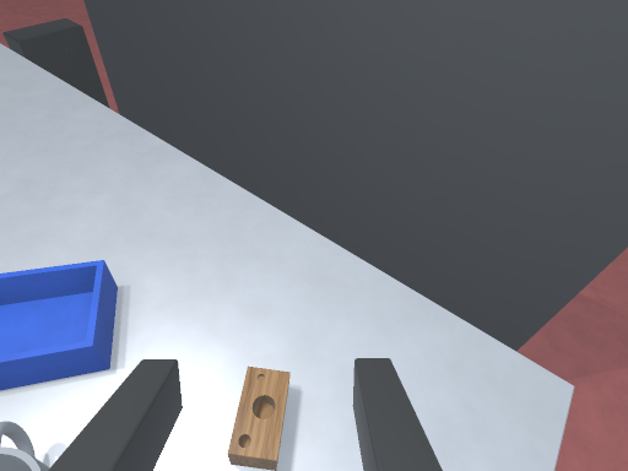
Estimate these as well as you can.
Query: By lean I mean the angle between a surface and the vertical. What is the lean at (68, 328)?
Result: 90 degrees
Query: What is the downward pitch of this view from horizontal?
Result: 47 degrees
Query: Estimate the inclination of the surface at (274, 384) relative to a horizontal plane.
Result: 0 degrees
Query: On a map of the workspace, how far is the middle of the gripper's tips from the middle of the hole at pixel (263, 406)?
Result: 9.0 cm
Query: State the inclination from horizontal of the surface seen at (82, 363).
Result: 90 degrees
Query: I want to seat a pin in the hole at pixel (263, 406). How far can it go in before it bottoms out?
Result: 2.1 cm
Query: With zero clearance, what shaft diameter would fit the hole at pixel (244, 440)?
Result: 1.1 cm
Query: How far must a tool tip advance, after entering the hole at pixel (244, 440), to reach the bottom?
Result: 1.3 cm
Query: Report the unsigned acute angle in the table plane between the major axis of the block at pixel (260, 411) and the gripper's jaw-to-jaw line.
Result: 83 degrees
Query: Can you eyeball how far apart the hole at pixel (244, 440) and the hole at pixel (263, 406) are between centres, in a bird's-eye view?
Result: 3.3 cm
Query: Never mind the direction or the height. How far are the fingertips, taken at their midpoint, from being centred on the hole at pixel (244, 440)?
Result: 6.5 cm
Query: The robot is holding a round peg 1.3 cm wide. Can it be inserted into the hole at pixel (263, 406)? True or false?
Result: True
